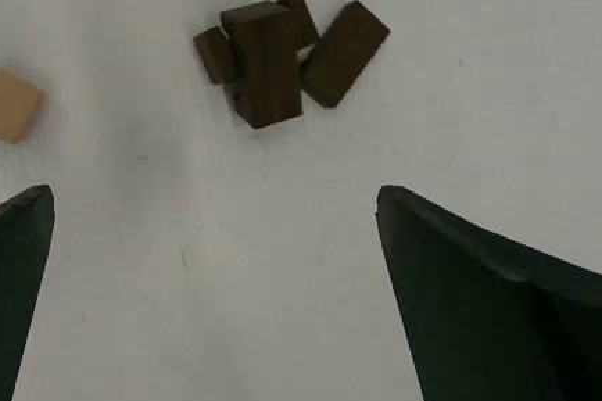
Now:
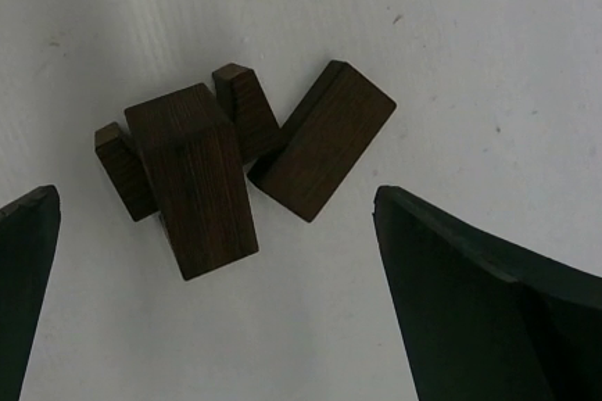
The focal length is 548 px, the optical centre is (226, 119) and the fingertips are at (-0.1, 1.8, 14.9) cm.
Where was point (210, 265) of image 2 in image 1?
[272, 119]
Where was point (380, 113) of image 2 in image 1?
[379, 36]
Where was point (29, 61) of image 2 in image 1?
out of view
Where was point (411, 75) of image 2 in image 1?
[400, 19]
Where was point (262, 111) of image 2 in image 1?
[307, 20]
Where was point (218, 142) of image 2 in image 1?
[284, 24]
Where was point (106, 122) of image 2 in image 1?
[200, 31]
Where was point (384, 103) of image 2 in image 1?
[382, 29]
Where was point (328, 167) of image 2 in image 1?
[346, 68]
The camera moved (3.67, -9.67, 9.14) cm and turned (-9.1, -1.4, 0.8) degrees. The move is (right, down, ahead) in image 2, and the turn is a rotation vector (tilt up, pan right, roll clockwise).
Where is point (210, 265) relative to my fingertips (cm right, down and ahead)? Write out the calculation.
Match in image 1: (272, 119)
Lens distortion: small
Corrected for the turn = (272, 119) rotated by (9.1, 1.4, -0.8) degrees = (286, 30)
Shift in y = 30 − 265 = -235 px
Pixels from centre = 30 − 119 = -89 px
Depth = (focal length × move down − pixels from centre × move ahead) ÷ shift = (548 × (-9.67) − (-89) × 9.14) ÷ (-235) = (-5299.16 − (-813.46)) ÷ (-235) = -4485.7 ÷ (-235) = 19.1 cm
Right of the camera = (x − centre x) × depth ÷ focal length = (210 − 226) × 19.1 ÷ 548 = -0.6 cm
Down from the camera = (y − centre y) × depth ÷ focal length = (265 − 119) × 19.1 ÷ 548 = 5.1 cm
Offset = (right, down, depth) − fingertips = (-0.6, 5.1, 19.1) − (-0.1, 1.8, 14.9) = (-0.5, 3.3, 4.2) cm
Would the fingertips close on that exact spot? no
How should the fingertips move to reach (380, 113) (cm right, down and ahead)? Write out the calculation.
Match in image 1: (379, 36)
Lens distortion: small
Corrected for the turn = (379, 36) rotated by (9.1, 1.4, -0.8) degrees = (398, -59)
Shift in y = -59 − 113 = -172 px
Pixels from centre = -59 − 119 = -178 px
Depth = (focal length × move down − pixels from centre × move ahead) ÷ shift = (548 × (-9.67) − (-178) × 9.14) ÷ (-172) = (-5299.16 − (-1626.92)) ÷ (-172) = -3672.24 ÷ (-172) = 21.4 cm
Right of the camera = (x − centre x) × depth ÷ focal length = (380 − 226) × 21.4 ÷ 548 = 6.0 cm
Down from the camera = (y − centre y) × depth ÷ focal length = (113 − 119) × 21.4 ÷ 548 = -0.2 cm
Offset = (right, down, depth) − fingertips = (6.0, -0.2, 21.4) − (-0.1, 1.8, 14.9) = (6.1, -2.0, 6.5) cm
Would the fingertips close on that exact spot? no
